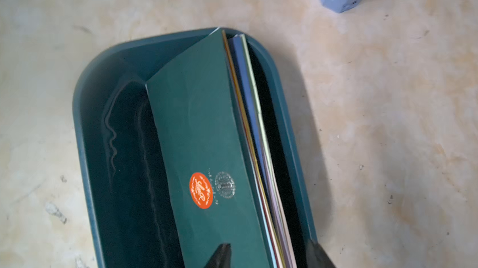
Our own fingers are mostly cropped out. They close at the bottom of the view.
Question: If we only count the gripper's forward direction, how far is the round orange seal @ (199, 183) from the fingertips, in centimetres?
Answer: 7 cm more.

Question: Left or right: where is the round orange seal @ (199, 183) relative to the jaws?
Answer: I'm going with left.

